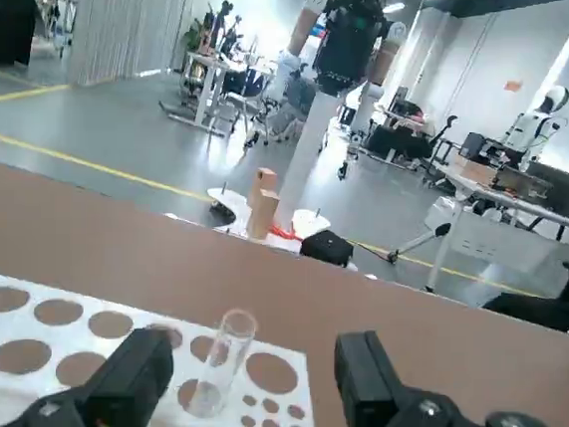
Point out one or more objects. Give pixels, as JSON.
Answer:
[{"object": "single clear glass test tube", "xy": [220, 361]}]

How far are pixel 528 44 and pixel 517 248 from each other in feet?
14.88

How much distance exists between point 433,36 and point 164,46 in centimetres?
474.0

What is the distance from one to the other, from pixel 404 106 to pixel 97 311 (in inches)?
270.30

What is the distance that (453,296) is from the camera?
2.53 metres

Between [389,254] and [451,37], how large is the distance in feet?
17.89

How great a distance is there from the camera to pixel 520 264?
7.778 feet

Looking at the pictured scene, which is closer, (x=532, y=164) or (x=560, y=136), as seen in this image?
(x=532, y=164)

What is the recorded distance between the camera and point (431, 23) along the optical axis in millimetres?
6232

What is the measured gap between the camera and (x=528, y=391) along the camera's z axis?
462 mm

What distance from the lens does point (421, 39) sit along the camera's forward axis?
20.796 feet

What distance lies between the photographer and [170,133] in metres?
3.80

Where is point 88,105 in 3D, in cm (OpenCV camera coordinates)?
(-192.5, -106.6, 374.3)

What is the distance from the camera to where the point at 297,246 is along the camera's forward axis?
6.939 ft

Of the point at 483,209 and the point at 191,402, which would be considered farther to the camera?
the point at 483,209

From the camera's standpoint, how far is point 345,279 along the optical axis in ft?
1.85

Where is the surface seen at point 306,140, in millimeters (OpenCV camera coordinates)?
(117, -392, 2081)
